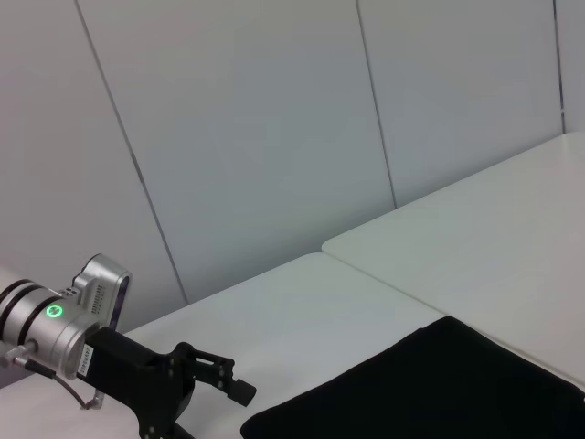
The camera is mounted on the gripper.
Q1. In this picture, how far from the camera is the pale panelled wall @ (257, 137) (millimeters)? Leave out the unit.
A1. 834

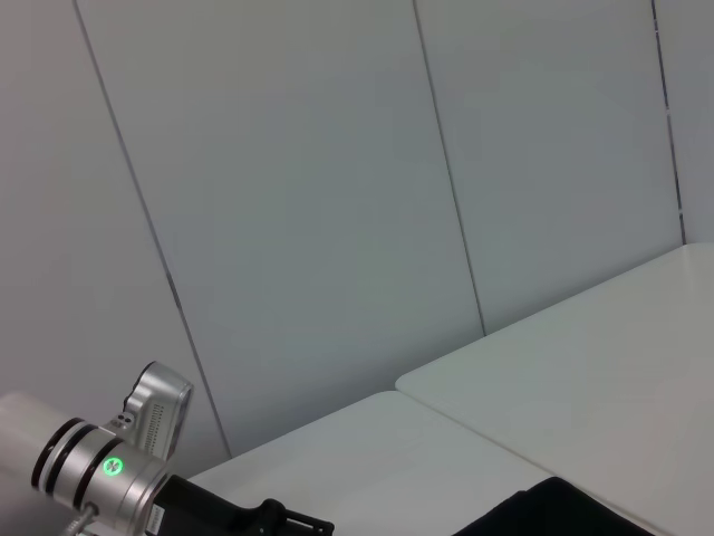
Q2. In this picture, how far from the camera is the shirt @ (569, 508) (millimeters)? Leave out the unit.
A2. 544

